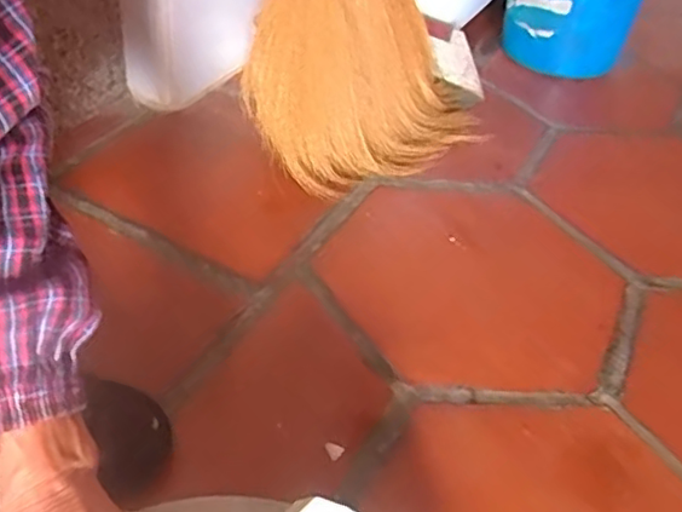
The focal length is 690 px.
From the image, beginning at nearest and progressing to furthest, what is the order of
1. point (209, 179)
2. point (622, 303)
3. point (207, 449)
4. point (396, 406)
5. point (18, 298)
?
point (18, 298) < point (207, 449) < point (396, 406) < point (622, 303) < point (209, 179)

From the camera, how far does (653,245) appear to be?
74.5 centimetres

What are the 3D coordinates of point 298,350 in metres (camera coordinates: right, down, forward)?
(-0.034, 0.074, 0.552)

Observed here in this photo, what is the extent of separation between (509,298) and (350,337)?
0.153m

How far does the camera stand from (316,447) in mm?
496

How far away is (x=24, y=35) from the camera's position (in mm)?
325

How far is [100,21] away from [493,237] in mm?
464

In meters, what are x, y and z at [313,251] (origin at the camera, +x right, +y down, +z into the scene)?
(-0.025, -0.005, 0.646)

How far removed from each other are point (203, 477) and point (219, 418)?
0.047m

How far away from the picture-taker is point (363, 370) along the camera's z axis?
0.547 metres

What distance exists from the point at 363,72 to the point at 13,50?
436 mm

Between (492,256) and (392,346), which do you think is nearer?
(392,346)

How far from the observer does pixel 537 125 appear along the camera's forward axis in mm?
829

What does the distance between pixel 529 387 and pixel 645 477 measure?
9.8 centimetres

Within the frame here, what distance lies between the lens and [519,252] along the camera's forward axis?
26.13 inches

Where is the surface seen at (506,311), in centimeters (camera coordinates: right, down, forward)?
(14.4, 4.8, 60.6)

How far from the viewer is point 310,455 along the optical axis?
491 mm

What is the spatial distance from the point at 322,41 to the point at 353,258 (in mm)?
215

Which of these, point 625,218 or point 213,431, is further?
point 625,218

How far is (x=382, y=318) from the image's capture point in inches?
23.28

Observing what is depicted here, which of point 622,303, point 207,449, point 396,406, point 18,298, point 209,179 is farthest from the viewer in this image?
point 209,179

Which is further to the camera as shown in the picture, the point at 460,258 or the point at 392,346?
the point at 460,258

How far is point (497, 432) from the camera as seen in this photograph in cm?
51.7
